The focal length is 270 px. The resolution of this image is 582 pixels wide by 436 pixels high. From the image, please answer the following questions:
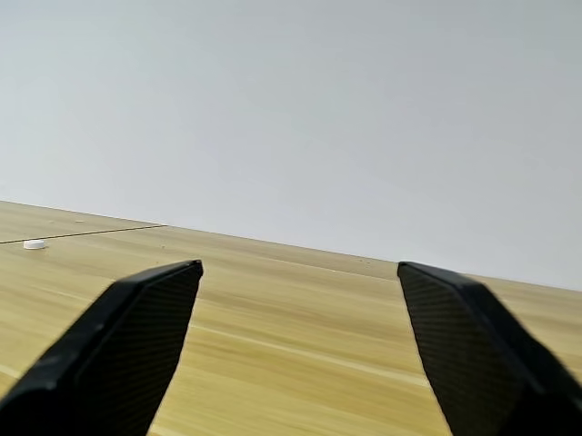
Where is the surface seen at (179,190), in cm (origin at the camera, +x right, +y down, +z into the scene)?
(-26.2, -10.4, 62.5)

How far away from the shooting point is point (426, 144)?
49.1 cm

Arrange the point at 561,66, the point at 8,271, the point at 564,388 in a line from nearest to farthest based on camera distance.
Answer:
the point at 564,388 < the point at 8,271 < the point at 561,66

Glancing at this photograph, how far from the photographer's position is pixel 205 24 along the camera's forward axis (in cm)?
53.4

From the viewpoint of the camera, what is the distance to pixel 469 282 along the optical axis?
68mm

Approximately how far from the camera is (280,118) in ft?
1.757

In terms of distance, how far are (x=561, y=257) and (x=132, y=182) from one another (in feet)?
2.893

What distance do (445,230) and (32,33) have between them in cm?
101.8

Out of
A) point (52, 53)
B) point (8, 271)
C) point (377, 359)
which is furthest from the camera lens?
point (52, 53)

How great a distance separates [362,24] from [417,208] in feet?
1.105

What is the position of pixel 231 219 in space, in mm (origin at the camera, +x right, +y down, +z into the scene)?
(-142, -37, 615)

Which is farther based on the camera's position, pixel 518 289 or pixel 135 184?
pixel 135 184

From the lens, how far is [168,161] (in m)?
0.614

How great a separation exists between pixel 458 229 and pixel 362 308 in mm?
287

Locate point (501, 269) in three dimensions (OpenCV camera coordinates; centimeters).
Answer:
(38.1, 6.2, 50.9)

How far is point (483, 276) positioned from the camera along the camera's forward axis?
20.42 inches

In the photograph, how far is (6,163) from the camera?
70.5cm

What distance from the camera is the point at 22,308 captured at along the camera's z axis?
0.264 meters

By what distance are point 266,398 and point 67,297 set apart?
9.80 inches

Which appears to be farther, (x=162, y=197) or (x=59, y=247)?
(x=162, y=197)

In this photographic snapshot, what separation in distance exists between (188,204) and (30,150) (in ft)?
1.448

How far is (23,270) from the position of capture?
346 mm

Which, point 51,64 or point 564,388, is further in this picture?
point 51,64
